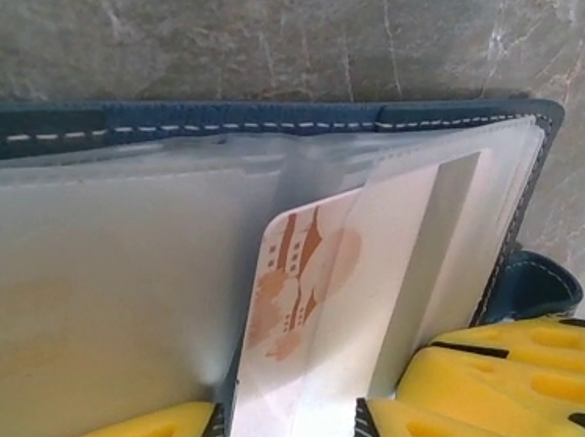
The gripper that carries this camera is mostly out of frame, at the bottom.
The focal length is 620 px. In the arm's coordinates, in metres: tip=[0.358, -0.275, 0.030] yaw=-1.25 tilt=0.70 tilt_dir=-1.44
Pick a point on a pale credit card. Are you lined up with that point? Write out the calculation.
Pale credit card: at (311, 276)
Spot straight below the gripper: (247, 386)
Error right in the picture ≈ 0.014 m
Error up in the picture ≈ 0.016 m
Picture right, in the arm's axes = (cos(yaw), sin(yaw)) = (cos(-1.25), sin(-1.25)) = (0.315, -0.949)
Picture up, in the arm's axes = (-sin(yaw), cos(yaw)) = (0.949, 0.315)
Move = error right * picture right + error up * picture up = 0.014 * (0.315, -0.949) + 0.016 * (0.949, 0.315) = (0.020, -0.008) m
New position = tip + move = (0.358, -0.275) + (0.020, -0.008) = (0.378, -0.283) m
Distance to move = sqrt(0.020^2 + (-0.008)^2) = 0.022 m
Lined up (within 0.02 m)? 0.022 >= 0.02, so no
